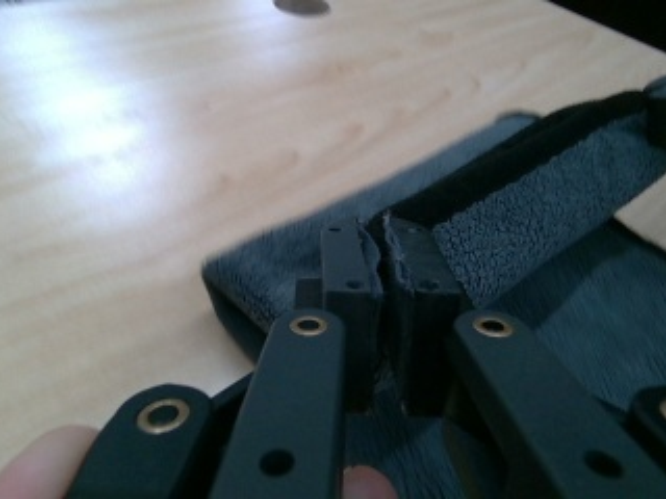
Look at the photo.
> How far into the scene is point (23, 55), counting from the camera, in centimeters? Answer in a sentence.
Point (23, 55) appears at a camera distance of 28.1 centimeters.
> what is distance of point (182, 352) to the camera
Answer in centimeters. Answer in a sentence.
From where the picture was taken, point (182, 352) is about 16.4 centimeters away.
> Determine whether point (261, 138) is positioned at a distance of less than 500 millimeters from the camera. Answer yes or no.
yes
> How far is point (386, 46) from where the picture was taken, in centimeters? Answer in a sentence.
The estimated depth of point (386, 46) from the camera is 35.1 centimeters.
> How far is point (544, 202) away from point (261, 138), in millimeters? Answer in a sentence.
The vector from point (544, 202) to point (261, 138) has a length of 155 millimeters.
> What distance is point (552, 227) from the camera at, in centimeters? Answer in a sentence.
Measured from the camera, point (552, 227) is 16.2 centimeters away.
